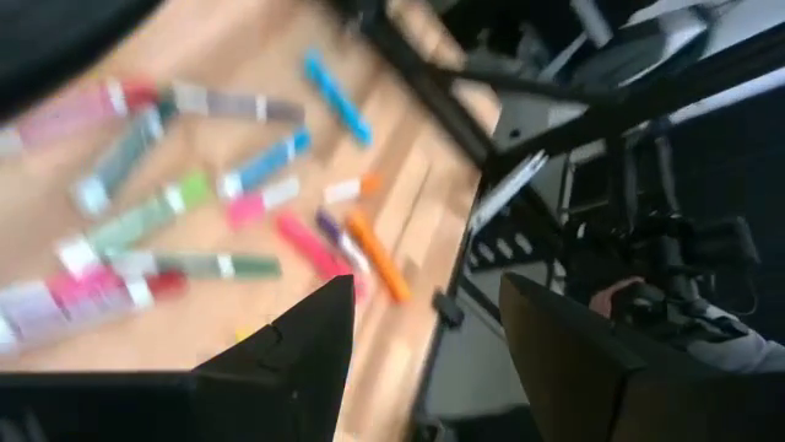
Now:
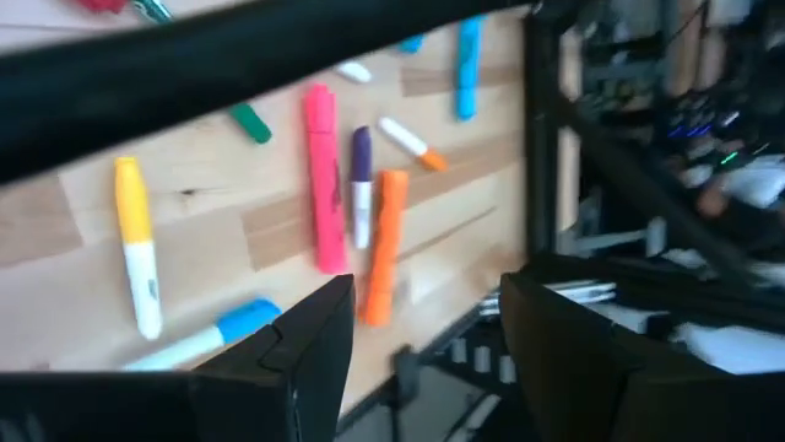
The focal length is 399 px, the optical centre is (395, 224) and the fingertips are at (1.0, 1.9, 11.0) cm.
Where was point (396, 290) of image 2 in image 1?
[405, 271]
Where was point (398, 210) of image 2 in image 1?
[370, 232]
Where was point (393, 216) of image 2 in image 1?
[370, 238]
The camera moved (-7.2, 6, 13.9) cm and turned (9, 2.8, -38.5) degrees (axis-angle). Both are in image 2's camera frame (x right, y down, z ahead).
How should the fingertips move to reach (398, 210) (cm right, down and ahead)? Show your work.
Match in image 1: (370, 232)
Lens distortion: small
Without the rotation = (370, 232) rotated by (-9, -2.8, 38.5) degrees = (331, 267)
Parallax in x = 331 - 398 = -67 px
Pixels from centre = 331 - 395 = -64 px
Depth = (focal length * move right - pixels from centre * move ahead) / parallax = (399 * (-7.2) - (-64) * 13.9) / (-67) = (-2872.8 - (-889.6)) / (-67) = -1983.2 / (-67) = 29.6 cm
Right of the camera = (x - centre x) * depth / focal length = (398 - 395) * 29.6 / 399 = 0.2 cm
Down from the camera = (y - centre y) * depth / focal length = (210 - 224) * 29.6 / 399 = -1.0 cm
From the fingertips = (right, down, depth) - fingertips = (0.2, -1.0, 29.6) - (1.0, 1.9, 11.0) = (-0.8, -2.9, 18.6) cm
Between the fingers? no
